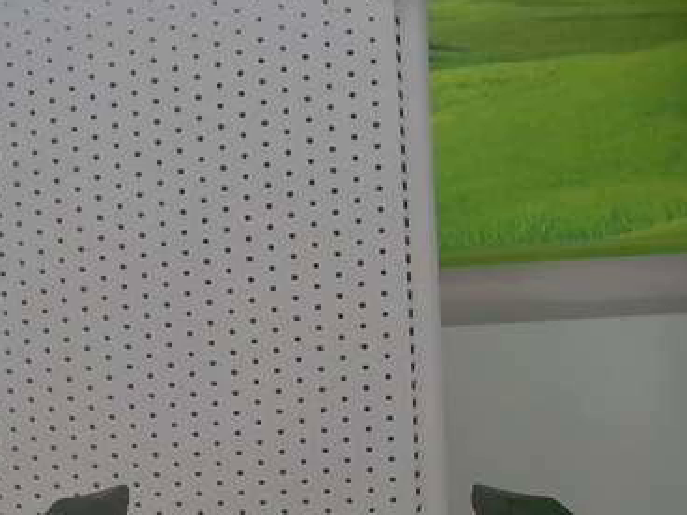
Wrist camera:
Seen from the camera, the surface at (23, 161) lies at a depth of 58.8 cm.
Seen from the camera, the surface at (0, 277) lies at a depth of 58.4 cm.
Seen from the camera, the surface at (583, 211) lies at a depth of 111.3 cm.
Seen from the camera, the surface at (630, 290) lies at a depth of 110.6 cm.
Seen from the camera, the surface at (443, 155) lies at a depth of 112.3 cm.
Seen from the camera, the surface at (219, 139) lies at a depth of 58.5 cm.
